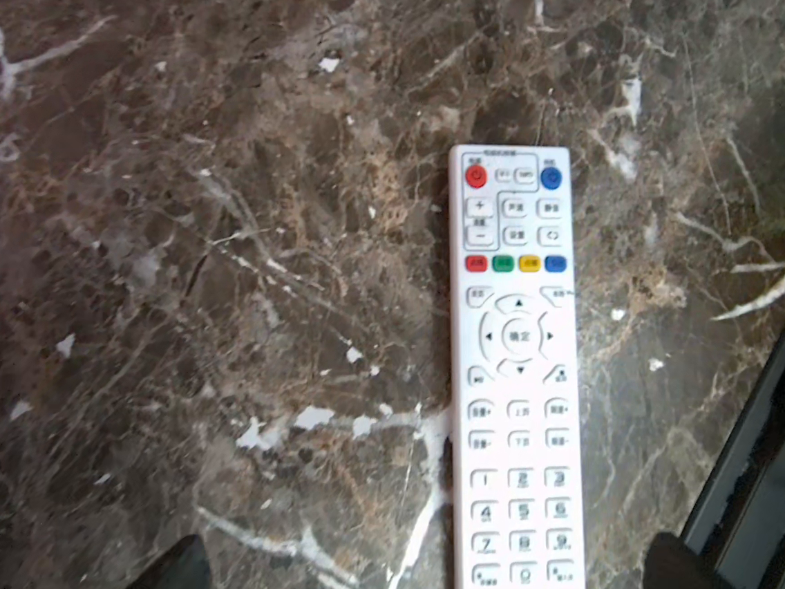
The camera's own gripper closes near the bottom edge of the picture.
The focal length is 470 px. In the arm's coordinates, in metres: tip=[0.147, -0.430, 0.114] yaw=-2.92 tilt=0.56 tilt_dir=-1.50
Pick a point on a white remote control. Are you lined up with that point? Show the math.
White remote control: at (512, 230)
Spot straight below the gripper: (396, 447)
Offset right in the picture ≈ 0.045 m
Offset up in the picture ≈ 0.081 m
Picture right, in the arm's axes = (cos(yaw), sin(yaw)) = (cos(-2.92), sin(-2.92)) = (-0.976, -0.220)
Picture up, in the arm's axes = (-sin(yaw), cos(yaw)) = (0.220, -0.976)
Move = offset right · picture right + offset up · picture up = 0.045 · (-0.976, -0.220) + 0.081 · (0.220, -0.976) = (-0.026, -0.089) m
New position = tip + move = (0.147, -0.430) + (-0.026, -0.089) = (0.121, -0.519) m
Length of the move = √((-0.026)² + (-0.089)²) = 0.093 m
Lined up (within 0.02 m)? 0.093 ≥ 0.02, so no
